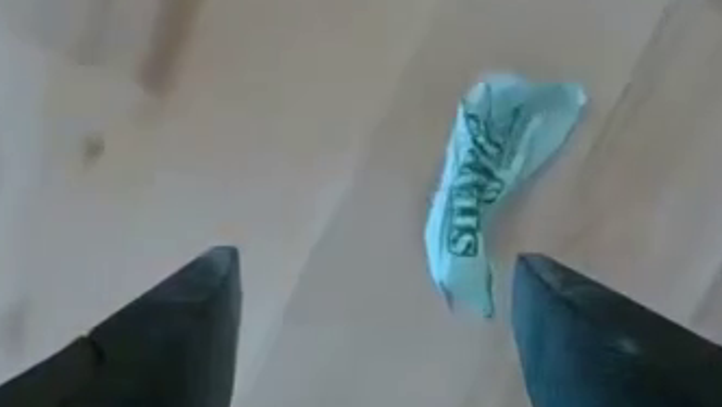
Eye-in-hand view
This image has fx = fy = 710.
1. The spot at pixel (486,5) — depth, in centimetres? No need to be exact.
approximately 15 centimetres
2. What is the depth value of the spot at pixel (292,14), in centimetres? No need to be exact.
approximately 15 centimetres
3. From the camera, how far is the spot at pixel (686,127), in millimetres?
approximately 164 millimetres
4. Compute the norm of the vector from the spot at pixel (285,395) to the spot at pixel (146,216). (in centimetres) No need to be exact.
approximately 6 centimetres
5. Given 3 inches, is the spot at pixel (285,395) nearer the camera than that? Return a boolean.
false
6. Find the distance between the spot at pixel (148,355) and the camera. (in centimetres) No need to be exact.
approximately 7 centimetres
